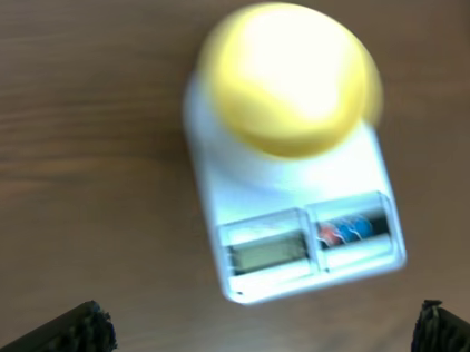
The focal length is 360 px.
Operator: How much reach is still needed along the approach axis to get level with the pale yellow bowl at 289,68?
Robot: 9.4in
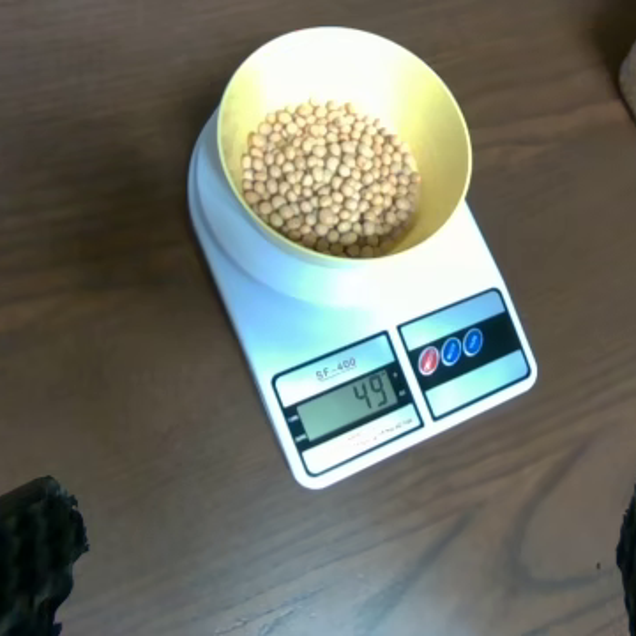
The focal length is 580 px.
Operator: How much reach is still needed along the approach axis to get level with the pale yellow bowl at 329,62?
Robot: 9.6in
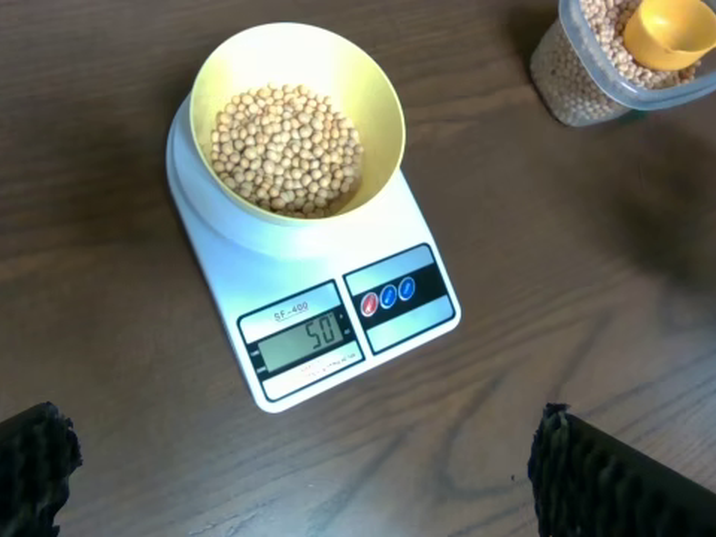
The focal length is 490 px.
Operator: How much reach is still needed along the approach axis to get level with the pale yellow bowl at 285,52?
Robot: 9.7in
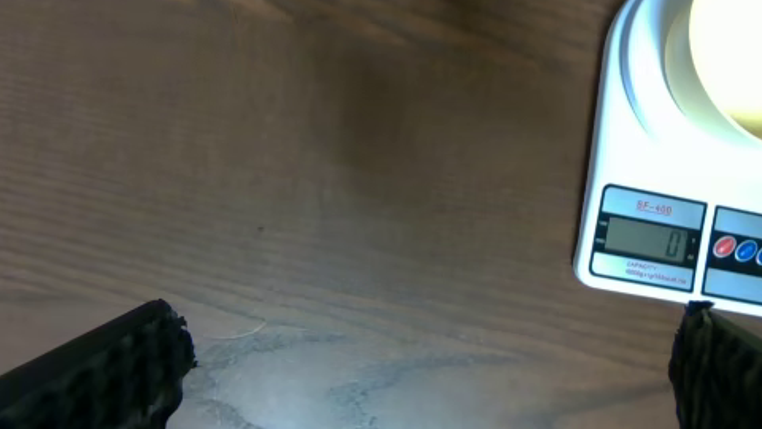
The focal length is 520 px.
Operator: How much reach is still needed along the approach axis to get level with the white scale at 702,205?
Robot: 7.8in
